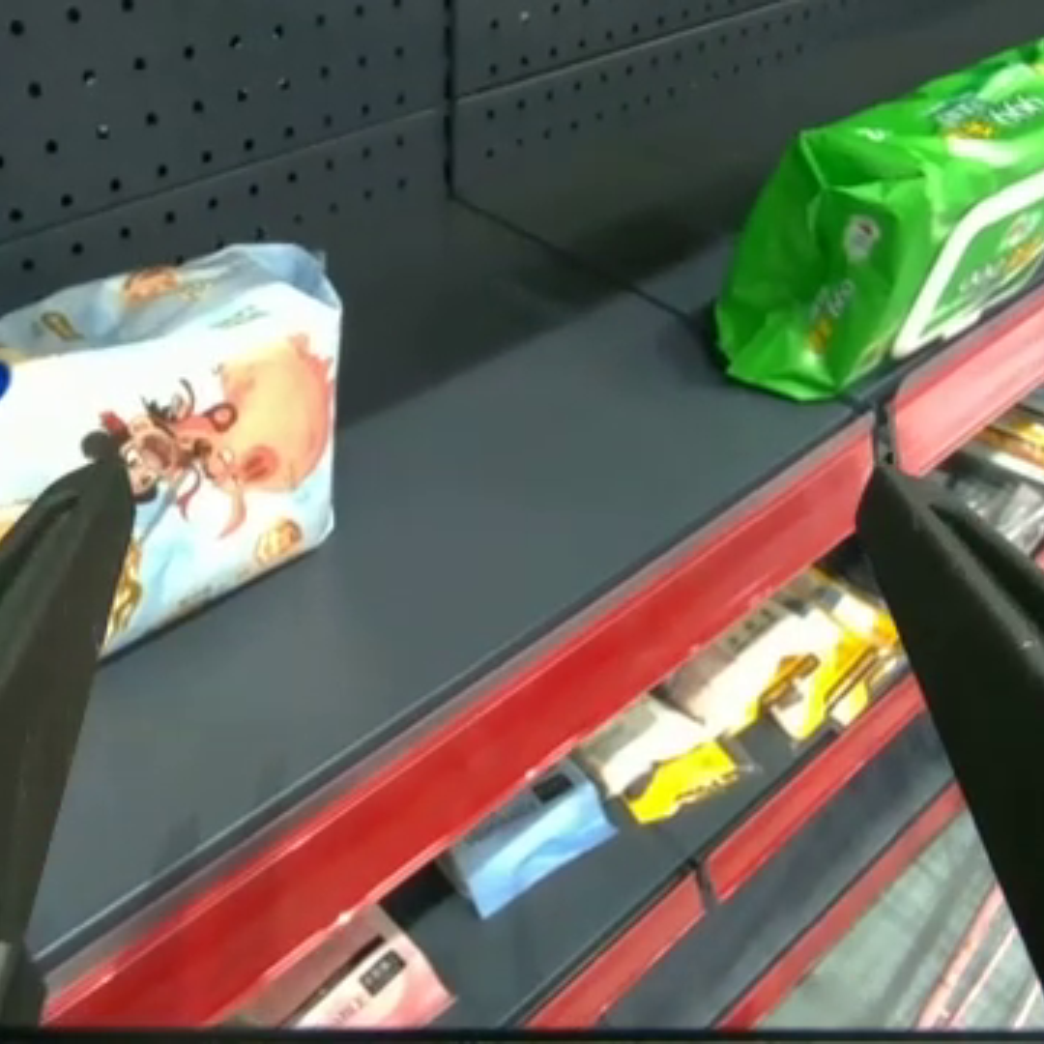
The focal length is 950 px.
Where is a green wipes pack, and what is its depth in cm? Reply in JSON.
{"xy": [917, 198], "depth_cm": 35.1}
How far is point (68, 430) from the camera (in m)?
0.266
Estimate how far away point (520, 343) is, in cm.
46.7
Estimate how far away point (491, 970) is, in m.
0.652
